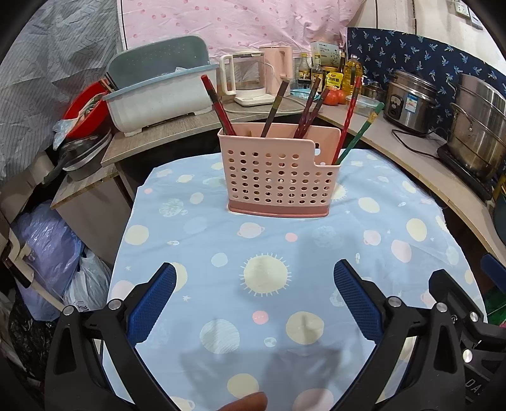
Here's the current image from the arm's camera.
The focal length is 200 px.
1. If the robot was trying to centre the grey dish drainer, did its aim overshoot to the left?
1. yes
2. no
2
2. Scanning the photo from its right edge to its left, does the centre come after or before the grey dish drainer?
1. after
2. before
2
